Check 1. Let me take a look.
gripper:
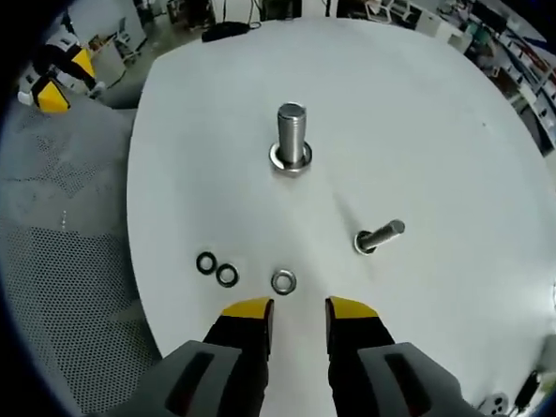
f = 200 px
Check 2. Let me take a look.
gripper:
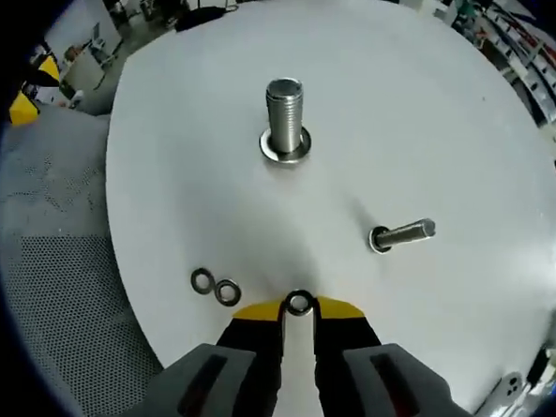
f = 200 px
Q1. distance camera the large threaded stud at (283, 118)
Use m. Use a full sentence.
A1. The camera sees the large threaded stud at (283, 118) at a depth of 0.099 meters.

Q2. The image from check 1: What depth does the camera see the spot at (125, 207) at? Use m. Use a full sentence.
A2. From the lens, the spot at (125, 207) is about 0.190 meters away.

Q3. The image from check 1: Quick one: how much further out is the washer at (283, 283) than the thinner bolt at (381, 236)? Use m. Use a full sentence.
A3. How much farther the washer at (283, 283) is than the thinner bolt at (381, 236) from the camera: 0.032 meters.

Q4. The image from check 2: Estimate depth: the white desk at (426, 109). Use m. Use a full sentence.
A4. From the look of it, the white desk at (426, 109) is 0.160 meters from the camera.

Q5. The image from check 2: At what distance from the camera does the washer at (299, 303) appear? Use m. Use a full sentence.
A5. The washer at (299, 303) is at a depth of 0.121 meters.

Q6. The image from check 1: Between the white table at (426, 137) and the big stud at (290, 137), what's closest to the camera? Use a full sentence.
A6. Out of the white table at (426, 137) and the big stud at (290, 137), closest to the camera is the big stud.

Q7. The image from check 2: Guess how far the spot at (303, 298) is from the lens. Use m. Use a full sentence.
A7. The spot at (303, 298) is at a depth of 0.122 meters.

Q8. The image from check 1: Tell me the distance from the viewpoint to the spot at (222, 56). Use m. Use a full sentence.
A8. The z-distance from the camera to the spot at (222, 56) is 0.272 meters.

